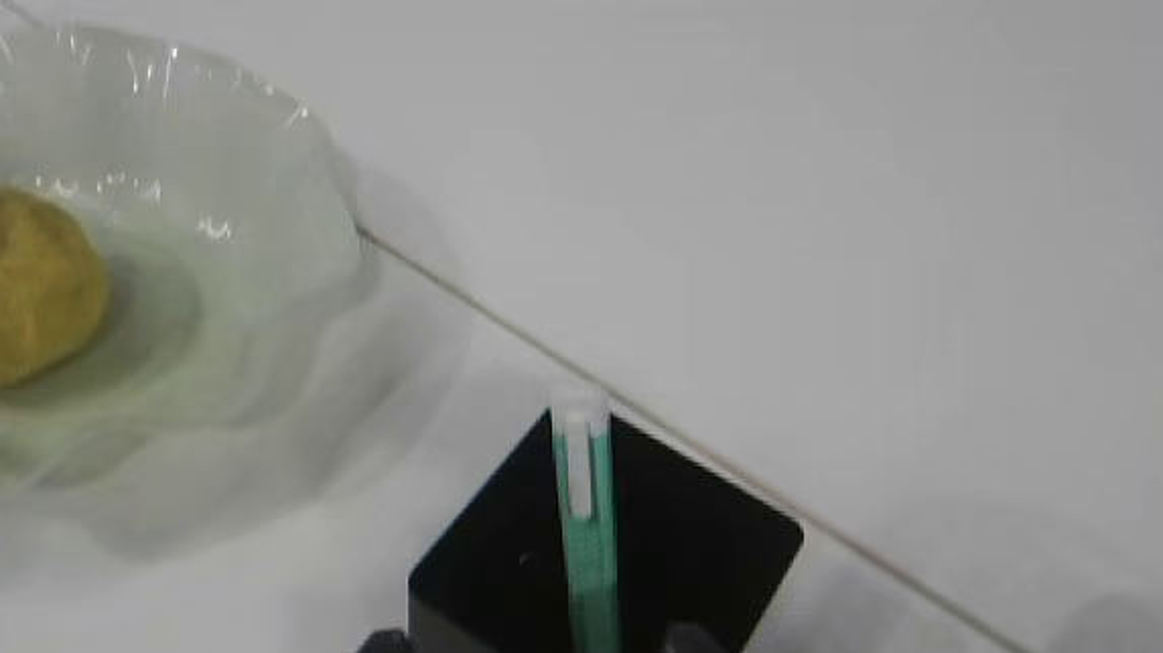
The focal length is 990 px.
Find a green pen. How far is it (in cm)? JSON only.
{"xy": [583, 420], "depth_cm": 24.5}
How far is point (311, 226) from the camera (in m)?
0.37
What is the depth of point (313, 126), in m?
0.39
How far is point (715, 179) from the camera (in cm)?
46.5
